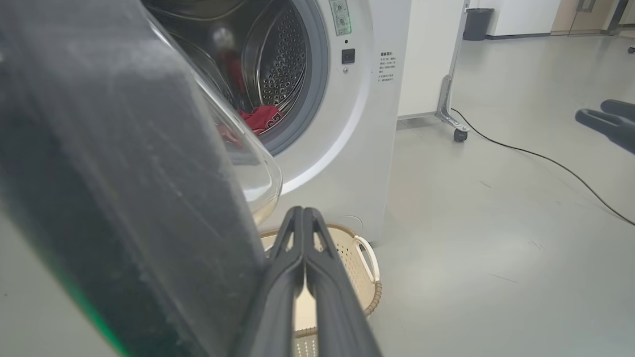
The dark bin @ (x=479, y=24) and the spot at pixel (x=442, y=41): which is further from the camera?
the dark bin @ (x=479, y=24)

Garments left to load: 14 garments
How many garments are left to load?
14 garments

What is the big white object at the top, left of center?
It is a front-loading washing machine with its door open.

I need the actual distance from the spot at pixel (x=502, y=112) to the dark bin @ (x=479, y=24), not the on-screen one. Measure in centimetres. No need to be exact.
208 centimeters

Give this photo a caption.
A robot gripper reaches toward an open washing machine with a basket on the floor below.

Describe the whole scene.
A gripper points toward an open front-loading washing machine with red fabric inside its drum. A light-colored basket sits on the floor in front of it. Behind, a smooth gray floor stretches away with a black cable, a wheeled stand and a dark bin.

